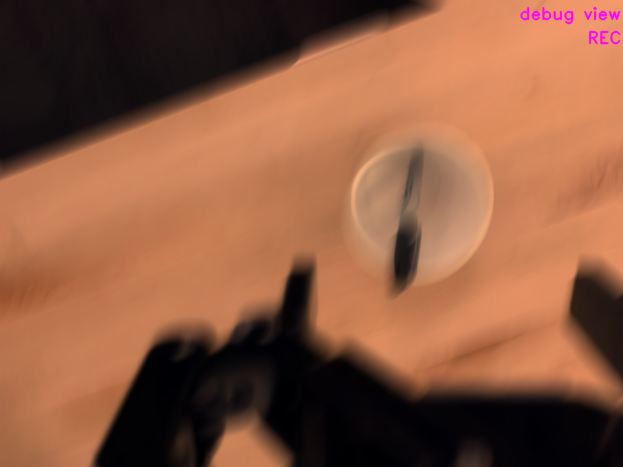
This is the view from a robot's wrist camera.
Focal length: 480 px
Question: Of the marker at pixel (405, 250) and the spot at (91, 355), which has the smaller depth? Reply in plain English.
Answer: The marker at pixel (405, 250) is closer to the camera.

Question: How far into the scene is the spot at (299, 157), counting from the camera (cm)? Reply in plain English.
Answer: I'd say 39.2 centimetres.

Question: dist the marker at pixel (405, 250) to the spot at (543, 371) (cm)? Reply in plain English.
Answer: Roughly 22.9 centimetres.

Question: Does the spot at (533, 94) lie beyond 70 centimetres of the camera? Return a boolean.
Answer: False

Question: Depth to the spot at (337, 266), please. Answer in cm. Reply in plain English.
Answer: Somewhere near 40.8 centimetres.

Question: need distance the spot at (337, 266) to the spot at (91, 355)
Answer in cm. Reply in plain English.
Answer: Estimated: 22.8 centimetres.

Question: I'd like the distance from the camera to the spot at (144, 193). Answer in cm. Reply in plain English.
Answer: 40.5 centimetres, roughly.

